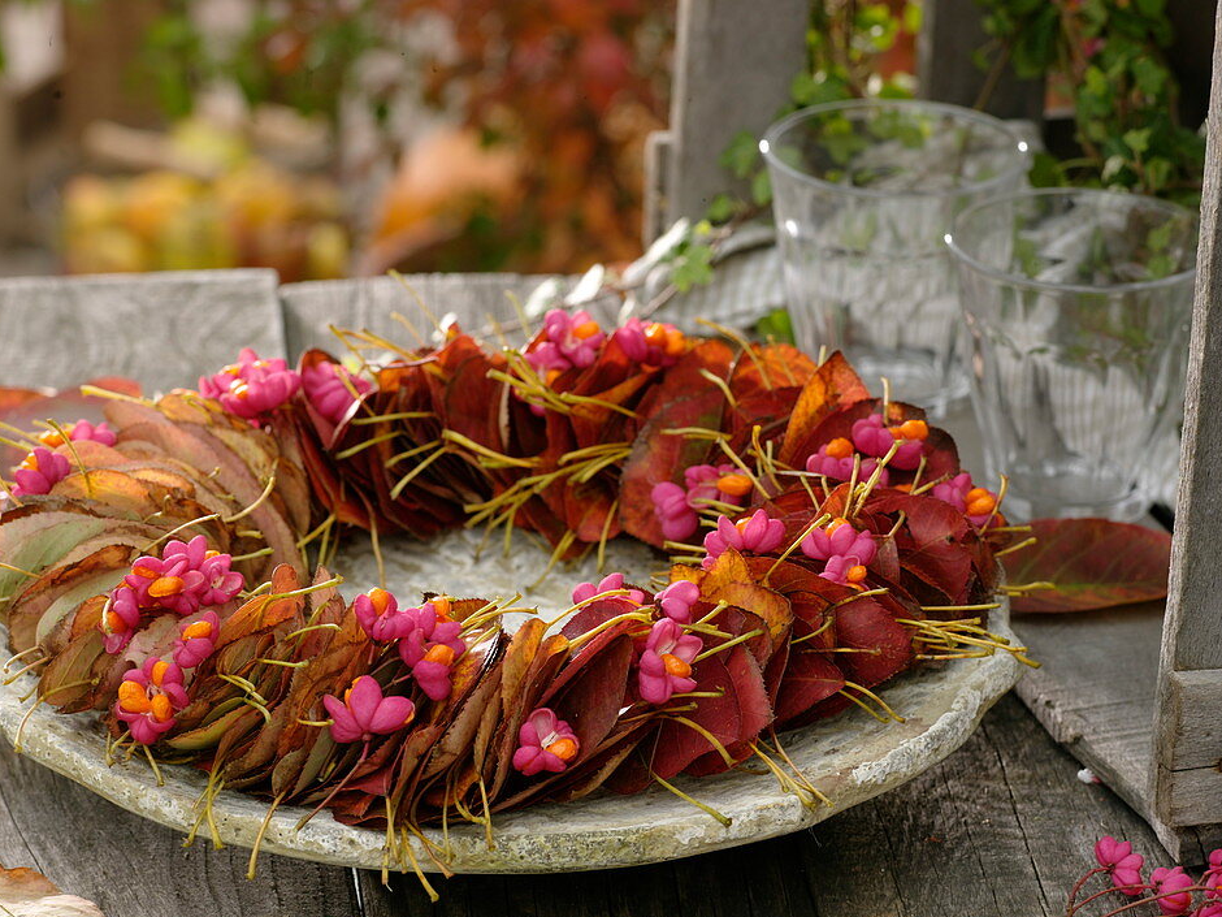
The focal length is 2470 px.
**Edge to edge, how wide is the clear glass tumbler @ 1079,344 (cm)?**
approx. 7.9cm

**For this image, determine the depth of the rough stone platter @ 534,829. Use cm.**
approx. 70.5cm

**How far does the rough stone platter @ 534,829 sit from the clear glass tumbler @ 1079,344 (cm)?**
approx. 31.1cm

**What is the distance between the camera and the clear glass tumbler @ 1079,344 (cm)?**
approx. 89.4cm

